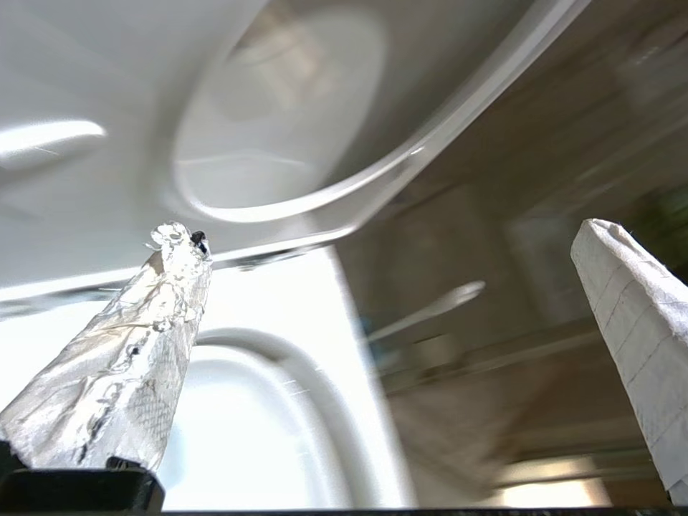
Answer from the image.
Operator: distance from camera to the spot at pixel column 351, row 216?
Robot: Roughly 50.8 cm from the viewpoint.
Operator: Quick one: depth of the spot at pixel column 275, row 327?
Robot: 49.1 cm, roughly.
Operator: In this picture, how far from the camera is the spot at pixel column 278, row 488?
Robot: 55.2 cm, roughly.
Operator: camera to the spot at pixel column 89, row 135 longer than camera to the spot at pixel column 327, row 323? Answer yes or no.
Robot: no
Operator: Which is farther out, the spot at pixel column 365, row 425 or the spot at pixel column 162, row 208?
Robot: The spot at pixel column 365, row 425 is further away.
